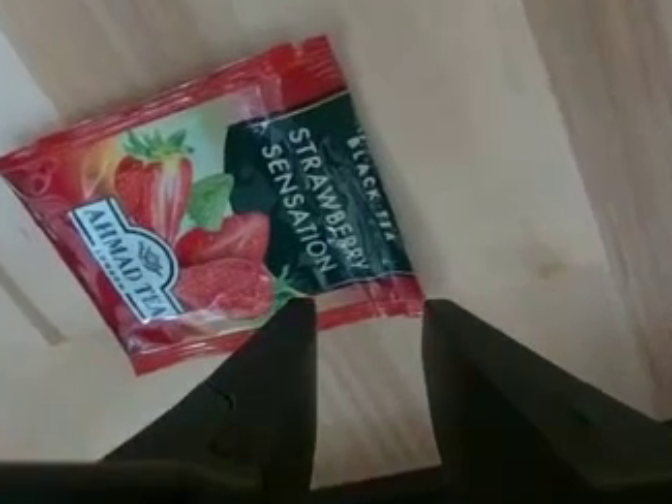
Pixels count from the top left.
From the viewpoint of someone facing the lens, which side is the dark green label at pixel (333, 211) on when compared to the strawberry sachet at pixel (211, 203), right or left? -> left
Moving the strawberry sachet at pixel (211, 203) only sideways to close the gap with the dark green label at pixel (333, 211), does it go left or right? -> right
